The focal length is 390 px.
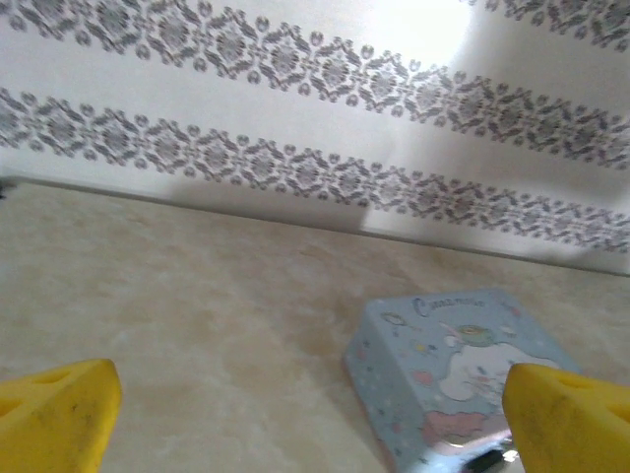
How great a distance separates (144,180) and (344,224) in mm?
278

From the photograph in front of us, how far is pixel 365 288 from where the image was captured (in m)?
0.468

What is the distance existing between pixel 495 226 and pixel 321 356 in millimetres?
384

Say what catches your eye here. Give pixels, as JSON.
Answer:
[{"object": "silvery glint", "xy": [510, 455]}]

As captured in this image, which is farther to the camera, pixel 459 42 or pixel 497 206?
pixel 497 206

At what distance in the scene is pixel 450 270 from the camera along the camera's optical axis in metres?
0.545

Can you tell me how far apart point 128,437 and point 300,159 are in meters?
0.357

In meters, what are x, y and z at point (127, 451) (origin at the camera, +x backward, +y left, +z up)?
(-0.262, 0.124, -0.145)

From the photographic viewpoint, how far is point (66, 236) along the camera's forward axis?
16.30 inches

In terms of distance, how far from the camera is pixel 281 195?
532mm

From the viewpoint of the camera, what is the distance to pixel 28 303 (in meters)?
0.336

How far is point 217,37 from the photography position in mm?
412

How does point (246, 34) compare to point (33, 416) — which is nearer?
point (33, 416)

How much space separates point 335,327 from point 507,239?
372mm

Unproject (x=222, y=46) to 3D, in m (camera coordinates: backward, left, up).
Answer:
(-0.417, 0.093, 0.209)

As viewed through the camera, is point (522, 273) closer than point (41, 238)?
No

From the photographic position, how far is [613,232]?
0.628 metres

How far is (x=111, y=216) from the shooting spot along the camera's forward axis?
0.458 metres
